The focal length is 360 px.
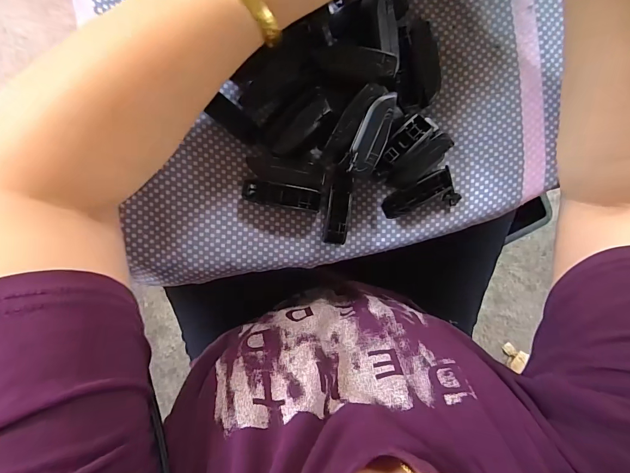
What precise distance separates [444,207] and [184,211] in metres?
0.20

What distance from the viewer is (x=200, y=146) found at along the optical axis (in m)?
0.26

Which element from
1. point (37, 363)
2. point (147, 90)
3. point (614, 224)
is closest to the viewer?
point (37, 363)

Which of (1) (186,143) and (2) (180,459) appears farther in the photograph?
(1) (186,143)

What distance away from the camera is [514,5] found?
0.873ft

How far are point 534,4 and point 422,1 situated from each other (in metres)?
0.09

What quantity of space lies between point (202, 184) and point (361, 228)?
122mm

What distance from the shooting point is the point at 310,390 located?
0.718ft

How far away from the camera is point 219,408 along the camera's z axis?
0.21m

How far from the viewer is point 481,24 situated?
266 mm

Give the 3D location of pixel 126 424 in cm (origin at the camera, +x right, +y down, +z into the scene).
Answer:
(-8.3, 8.3, 16.2)

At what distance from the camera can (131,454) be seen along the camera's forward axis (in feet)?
0.51

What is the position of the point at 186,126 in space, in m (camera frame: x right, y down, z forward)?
(-0.075, -0.064, 0.211)

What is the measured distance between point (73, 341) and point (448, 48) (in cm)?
29.7

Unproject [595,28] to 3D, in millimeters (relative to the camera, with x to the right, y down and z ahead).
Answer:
(172, -128, 215)

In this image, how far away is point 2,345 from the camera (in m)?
0.15

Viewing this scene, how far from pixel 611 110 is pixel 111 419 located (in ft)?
1.06

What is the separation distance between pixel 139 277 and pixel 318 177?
159mm

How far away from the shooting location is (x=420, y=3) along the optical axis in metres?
0.26

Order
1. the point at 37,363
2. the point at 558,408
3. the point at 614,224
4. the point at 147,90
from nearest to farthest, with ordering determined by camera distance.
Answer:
the point at 37,363
the point at 147,90
the point at 558,408
the point at 614,224

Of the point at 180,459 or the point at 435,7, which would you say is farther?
the point at 435,7

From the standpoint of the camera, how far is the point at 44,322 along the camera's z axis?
0.507 feet

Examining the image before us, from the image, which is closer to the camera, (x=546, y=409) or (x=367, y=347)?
(x=546, y=409)
